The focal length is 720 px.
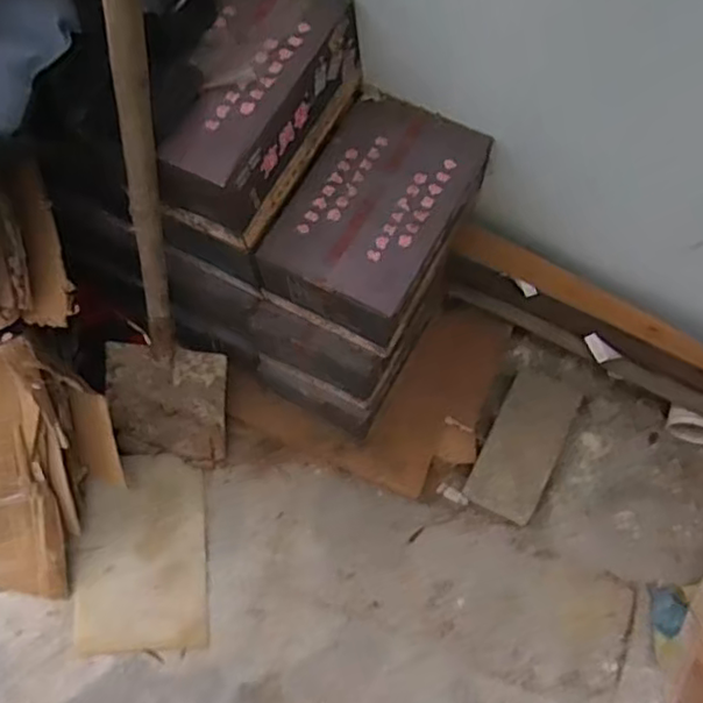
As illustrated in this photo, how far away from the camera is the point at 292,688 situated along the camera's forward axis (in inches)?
43.13

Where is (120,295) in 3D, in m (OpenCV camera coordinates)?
(-0.390, -0.095, 1.209)

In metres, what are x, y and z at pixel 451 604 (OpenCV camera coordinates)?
(0.158, 0.402, 1.137)

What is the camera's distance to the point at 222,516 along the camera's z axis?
118.9 centimetres

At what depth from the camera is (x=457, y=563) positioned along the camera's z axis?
1.158 metres

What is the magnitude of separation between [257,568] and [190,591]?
11.2 cm

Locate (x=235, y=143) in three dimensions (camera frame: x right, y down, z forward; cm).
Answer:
(-12.6, -22.7, 78.3)

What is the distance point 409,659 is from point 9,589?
2.136 feet

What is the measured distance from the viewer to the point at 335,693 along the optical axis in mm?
1094

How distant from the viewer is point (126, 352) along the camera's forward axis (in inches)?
43.97

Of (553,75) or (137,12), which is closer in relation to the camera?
(137,12)

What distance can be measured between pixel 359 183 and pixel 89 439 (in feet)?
1.914

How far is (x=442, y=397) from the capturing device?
3.881ft

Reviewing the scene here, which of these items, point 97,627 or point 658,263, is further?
point 97,627

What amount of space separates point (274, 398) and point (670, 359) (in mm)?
627

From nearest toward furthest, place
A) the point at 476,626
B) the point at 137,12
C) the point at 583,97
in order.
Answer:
1. the point at 137,12
2. the point at 583,97
3. the point at 476,626

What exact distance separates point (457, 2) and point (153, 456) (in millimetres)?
832

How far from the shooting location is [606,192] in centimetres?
95.9

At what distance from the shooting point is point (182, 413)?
1.184 metres

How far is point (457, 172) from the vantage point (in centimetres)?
92.1

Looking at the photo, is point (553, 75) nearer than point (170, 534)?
Yes

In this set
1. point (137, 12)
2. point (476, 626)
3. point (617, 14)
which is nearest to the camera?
point (137, 12)

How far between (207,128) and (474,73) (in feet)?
1.260
